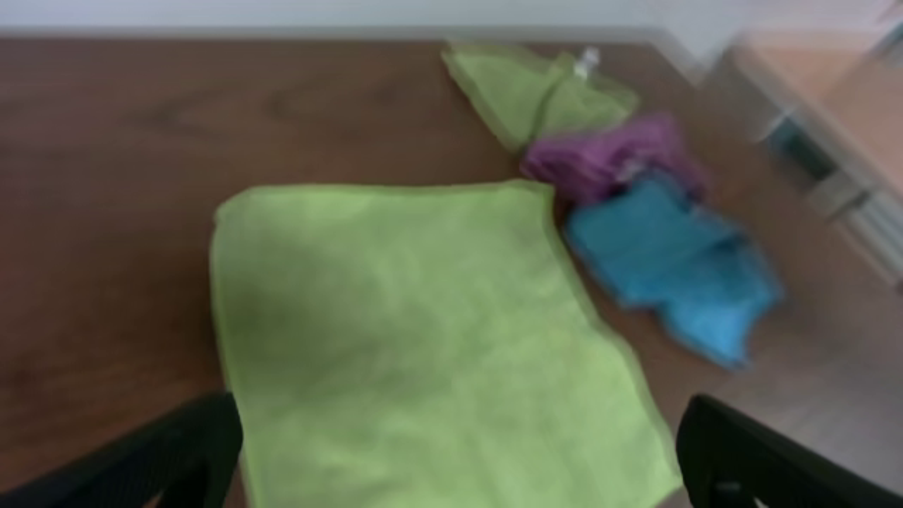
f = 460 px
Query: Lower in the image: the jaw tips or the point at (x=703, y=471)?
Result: In the image, the point at (x=703, y=471) appears lower than the jaw tips.
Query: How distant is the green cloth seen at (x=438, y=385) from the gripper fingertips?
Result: Close to 23.6 cm.
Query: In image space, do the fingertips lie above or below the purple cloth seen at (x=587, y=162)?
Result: In the photo, the fingertips are below the purple cloth seen at (x=587, y=162).
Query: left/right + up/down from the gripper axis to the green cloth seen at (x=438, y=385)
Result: The sideways and vertical offset from the gripper's axis to the green cloth seen at (x=438, y=385) is 1.2 cm left and 15.3 cm down.
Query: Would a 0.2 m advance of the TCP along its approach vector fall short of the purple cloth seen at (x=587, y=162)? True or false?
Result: true
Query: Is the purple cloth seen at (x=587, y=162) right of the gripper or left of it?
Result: It's right for the purple cloth seen at (x=587, y=162).
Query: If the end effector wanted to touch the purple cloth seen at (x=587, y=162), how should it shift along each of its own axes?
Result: Move 12.3 cm right, 3.8 cm down and 35.0 cm forward.
